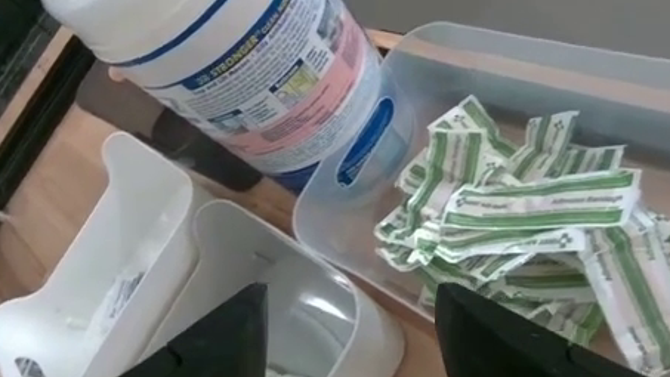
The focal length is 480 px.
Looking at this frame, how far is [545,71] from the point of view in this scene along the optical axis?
0.24 meters

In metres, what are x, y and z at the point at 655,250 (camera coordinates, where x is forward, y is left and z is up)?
(0.201, -0.133, -0.026)

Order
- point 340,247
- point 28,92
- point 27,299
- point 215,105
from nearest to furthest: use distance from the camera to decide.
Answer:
point 215,105
point 340,247
point 27,299
point 28,92

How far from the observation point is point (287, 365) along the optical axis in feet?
0.98

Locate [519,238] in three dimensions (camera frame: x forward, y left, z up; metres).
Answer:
(0.214, -0.081, -0.022)

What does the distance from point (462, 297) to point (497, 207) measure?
149 mm

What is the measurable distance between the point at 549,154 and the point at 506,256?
7.1cm

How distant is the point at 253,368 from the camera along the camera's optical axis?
85mm

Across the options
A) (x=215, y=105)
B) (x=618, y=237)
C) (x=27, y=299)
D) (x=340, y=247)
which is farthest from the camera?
(x=27, y=299)

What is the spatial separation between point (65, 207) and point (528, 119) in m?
0.48

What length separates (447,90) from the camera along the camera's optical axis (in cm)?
29.8

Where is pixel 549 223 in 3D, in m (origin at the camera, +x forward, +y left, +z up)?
(0.208, -0.092, -0.016)

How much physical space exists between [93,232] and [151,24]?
0.27 metres

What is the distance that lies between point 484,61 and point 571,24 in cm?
10.4

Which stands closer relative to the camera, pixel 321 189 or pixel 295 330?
pixel 321 189

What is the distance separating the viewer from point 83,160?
54.3 cm

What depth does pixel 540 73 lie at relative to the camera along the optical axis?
24.4 centimetres

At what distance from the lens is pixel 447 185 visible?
27.2 cm

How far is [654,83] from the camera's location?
20.8 cm

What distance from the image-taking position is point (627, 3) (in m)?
0.31

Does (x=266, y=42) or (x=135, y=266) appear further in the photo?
(x=135, y=266)

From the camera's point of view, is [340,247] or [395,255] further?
[340,247]

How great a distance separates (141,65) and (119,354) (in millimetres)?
187
